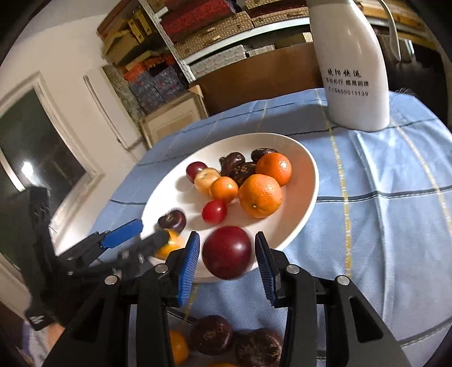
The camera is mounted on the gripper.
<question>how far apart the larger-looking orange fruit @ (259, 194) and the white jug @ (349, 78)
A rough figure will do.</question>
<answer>242 mm</answer>
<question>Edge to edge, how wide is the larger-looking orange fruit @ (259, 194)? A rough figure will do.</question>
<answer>45 mm</answer>
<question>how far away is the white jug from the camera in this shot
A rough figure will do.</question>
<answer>177 mm</answer>
